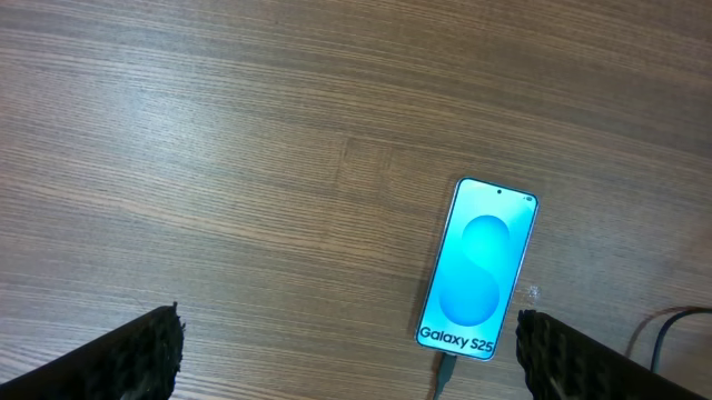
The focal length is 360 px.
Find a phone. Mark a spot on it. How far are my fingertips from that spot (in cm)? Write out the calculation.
Where the fingertips would meet: at (352, 328), depth ≈ 9.5 cm
Phone: at (493, 210), depth ≈ 29.7 cm
Forward = object depth − fingertip depth = 29.7 − 9.5 = 20.2 cm
Right of the fingertips ≈ 11.4 cm
Down from the fingertips ≈ -2.6 cm
Straight-line distance = √(forward² + right² + down²) = √(20.2² + 11.4² + (-2.6)²) = 23.3 cm
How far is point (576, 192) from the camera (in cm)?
30.8
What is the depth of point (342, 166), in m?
0.296
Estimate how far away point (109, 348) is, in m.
0.070
